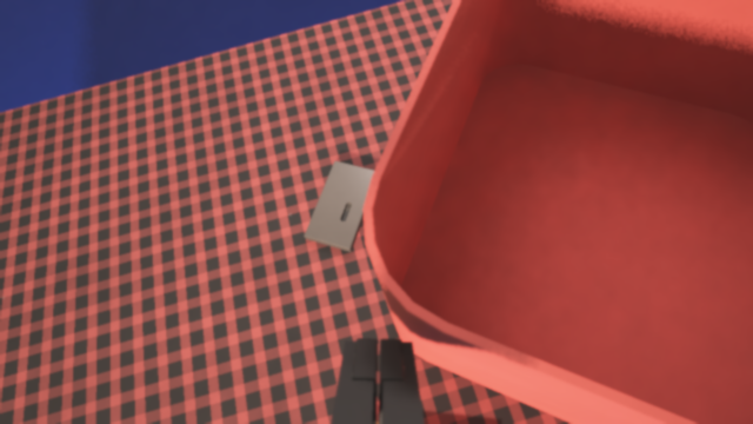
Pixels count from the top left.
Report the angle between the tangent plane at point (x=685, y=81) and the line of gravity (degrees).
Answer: 0
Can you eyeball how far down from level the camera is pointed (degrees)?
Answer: 67
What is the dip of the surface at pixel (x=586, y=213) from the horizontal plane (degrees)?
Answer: 0
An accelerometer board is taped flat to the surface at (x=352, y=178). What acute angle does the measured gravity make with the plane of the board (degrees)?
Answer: 90
